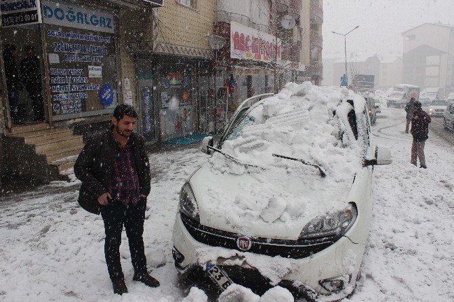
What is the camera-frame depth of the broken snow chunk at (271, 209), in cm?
321.9
